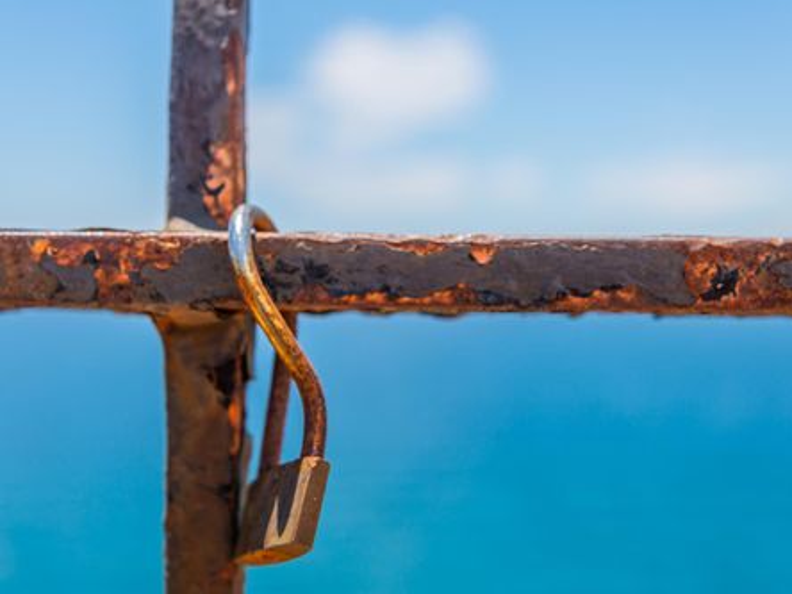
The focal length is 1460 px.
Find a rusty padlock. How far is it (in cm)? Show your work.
Location: (293, 480)
Edges: (257, 209), (289, 559)
Size in pixels = sqrt((289 - 257)^2 + (559 - 209)^2) = 351 px
Real size: about 10.7 cm
Depth = focal length * real size / size in pixels = 1460 * 10.7 / 351 = 44.5 cm
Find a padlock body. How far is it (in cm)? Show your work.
Location: (282, 512)
Edges: (250, 564), (316, 457)
Size in pixels = sqrt((316 - 250)^2 + (564 - 457)^2) = 126 px
Real size: about 3.8 cm
Depth = focal length * real size / size in pixels = 1460 * 3.8 / 126 = 44.0 cm
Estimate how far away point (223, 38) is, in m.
0.545
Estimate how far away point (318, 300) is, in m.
0.449
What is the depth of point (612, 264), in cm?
44.4
